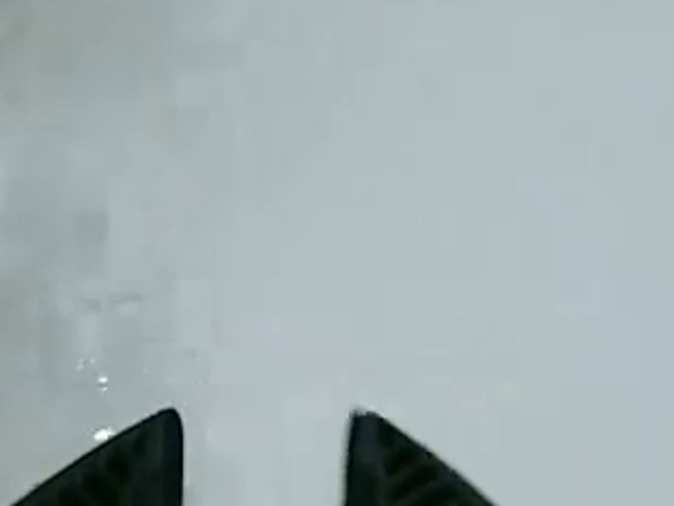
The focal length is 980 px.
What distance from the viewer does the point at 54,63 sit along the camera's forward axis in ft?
0.581

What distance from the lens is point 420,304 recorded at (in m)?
0.214

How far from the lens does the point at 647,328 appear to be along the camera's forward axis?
0.789 feet

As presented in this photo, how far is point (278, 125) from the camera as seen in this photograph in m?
0.196

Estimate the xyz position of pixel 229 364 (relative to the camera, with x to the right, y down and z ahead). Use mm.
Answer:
(-22, 23, 198)

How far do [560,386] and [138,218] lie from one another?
108mm

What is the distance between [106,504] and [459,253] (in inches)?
4.75

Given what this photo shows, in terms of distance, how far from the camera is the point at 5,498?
0.182m

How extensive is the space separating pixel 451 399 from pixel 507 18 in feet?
0.270

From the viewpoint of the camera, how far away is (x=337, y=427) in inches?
8.28

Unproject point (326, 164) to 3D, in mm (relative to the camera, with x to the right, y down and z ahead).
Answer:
(-2, -18, 201)

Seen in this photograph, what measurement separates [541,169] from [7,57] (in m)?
0.115

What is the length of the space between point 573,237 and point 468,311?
3.0cm

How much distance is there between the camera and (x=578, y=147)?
226mm

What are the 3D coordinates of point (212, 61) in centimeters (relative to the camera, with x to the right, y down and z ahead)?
(-2.4, -3.7, 18.9)

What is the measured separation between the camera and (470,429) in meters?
0.224

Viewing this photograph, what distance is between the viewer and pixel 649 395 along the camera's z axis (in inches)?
9.58

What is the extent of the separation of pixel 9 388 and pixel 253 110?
0.235 feet
